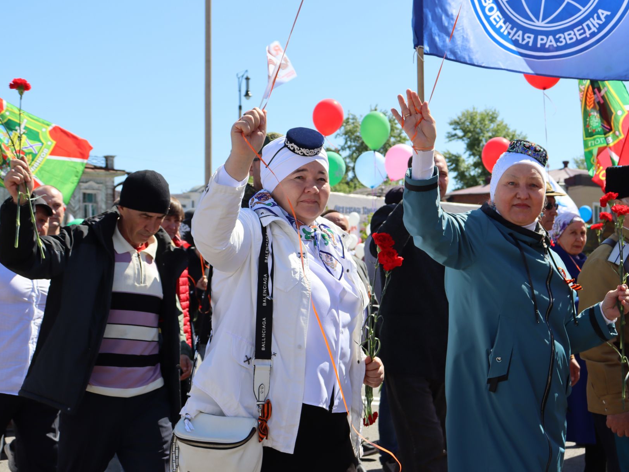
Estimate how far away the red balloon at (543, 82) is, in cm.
690.2
